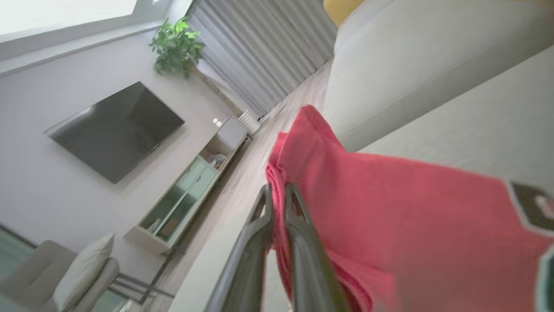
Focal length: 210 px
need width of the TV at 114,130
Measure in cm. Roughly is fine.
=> 73 centimetres
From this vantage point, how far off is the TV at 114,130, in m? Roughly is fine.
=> 2.13 metres
